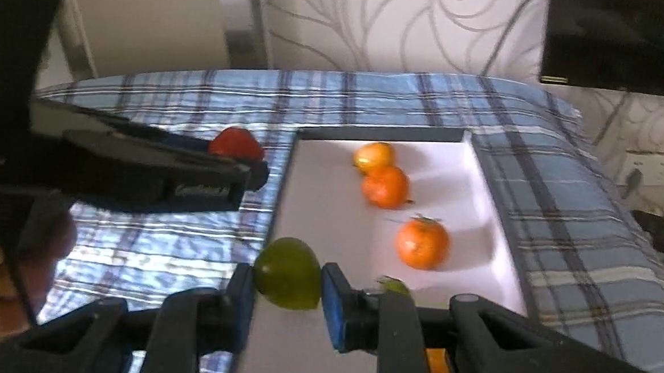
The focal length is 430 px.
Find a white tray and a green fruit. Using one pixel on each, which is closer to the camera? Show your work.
White tray: pixel (466, 199), depth ≈ 34.8 cm
Green fruit: pixel (286, 274), depth ≈ 12.8 cm
Comparison: 12.8 < 34.8
Closer to the camera: green fruit
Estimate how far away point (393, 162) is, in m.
0.380
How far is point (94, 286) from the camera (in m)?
0.314
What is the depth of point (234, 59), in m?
0.668
